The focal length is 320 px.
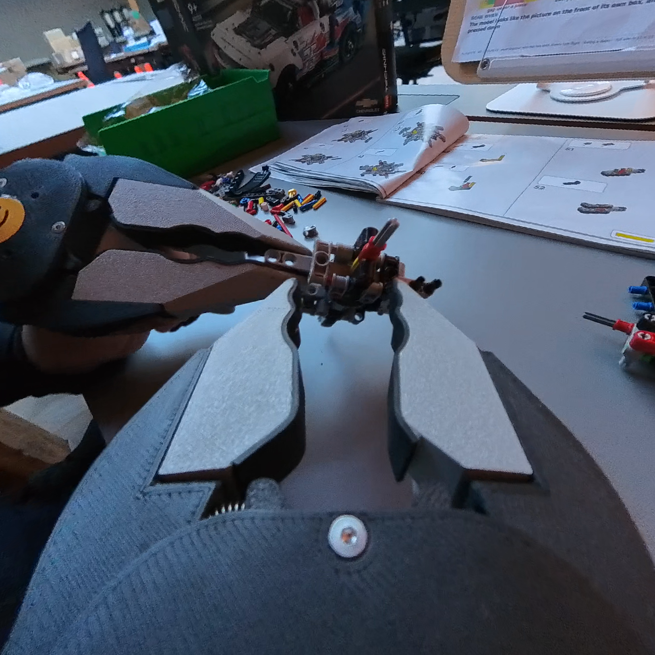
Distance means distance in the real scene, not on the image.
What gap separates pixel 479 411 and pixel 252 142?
2.084 ft

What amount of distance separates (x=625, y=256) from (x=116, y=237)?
0.334 meters

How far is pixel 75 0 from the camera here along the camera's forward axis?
4.926 meters

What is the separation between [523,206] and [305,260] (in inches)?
9.78

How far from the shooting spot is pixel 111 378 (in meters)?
0.268

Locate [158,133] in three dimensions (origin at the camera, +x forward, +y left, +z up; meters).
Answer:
(0.488, 0.249, 0.293)

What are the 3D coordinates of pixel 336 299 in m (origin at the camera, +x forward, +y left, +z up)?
(0.145, -0.005, 0.013)

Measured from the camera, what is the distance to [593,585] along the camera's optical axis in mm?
47

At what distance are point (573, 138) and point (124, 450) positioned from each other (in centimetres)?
49.5

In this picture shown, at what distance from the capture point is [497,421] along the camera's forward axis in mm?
72

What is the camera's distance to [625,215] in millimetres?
248

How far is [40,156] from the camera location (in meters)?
0.631

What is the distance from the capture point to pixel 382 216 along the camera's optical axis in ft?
1.115

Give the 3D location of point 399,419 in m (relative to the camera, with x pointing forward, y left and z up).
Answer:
(0.073, -0.017, -0.020)

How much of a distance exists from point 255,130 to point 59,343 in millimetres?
499

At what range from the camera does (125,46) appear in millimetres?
4679

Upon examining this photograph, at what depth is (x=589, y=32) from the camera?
12.56 inches

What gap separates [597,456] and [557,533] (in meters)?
0.138
